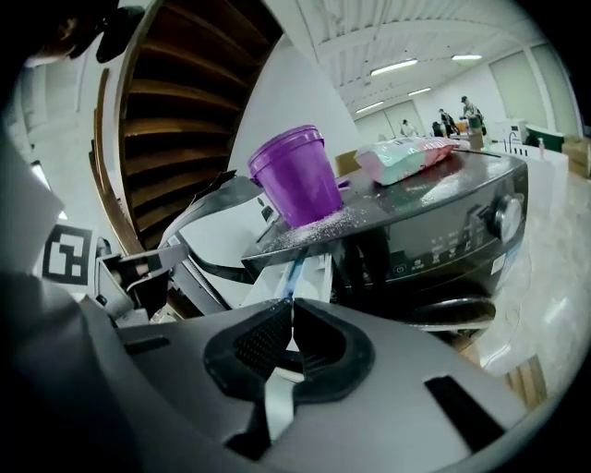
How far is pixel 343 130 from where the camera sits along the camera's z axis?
125.8 centimetres

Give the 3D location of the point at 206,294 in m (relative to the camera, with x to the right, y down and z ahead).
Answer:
(-0.435, 0.316, 0.583)

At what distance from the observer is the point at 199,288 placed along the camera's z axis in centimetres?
57.5

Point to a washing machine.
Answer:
(443, 232)

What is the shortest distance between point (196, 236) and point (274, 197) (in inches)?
16.01

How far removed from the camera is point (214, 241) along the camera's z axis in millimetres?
488

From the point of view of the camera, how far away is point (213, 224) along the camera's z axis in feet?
1.551

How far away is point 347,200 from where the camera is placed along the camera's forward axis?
0.275m

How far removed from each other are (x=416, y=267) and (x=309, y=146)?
0.809 feet

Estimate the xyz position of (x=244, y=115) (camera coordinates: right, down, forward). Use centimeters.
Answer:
(-56.5, -128.7, 124.5)

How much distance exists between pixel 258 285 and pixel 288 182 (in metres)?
0.206

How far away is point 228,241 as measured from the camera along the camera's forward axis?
19.59 inches

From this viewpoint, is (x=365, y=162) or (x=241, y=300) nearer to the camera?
(x=365, y=162)

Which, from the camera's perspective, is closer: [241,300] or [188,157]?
[241,300]

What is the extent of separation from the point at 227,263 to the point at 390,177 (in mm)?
582

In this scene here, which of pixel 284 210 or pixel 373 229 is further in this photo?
pixel 284 210

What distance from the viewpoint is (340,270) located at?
0.198m

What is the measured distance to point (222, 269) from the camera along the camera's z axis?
519 mm
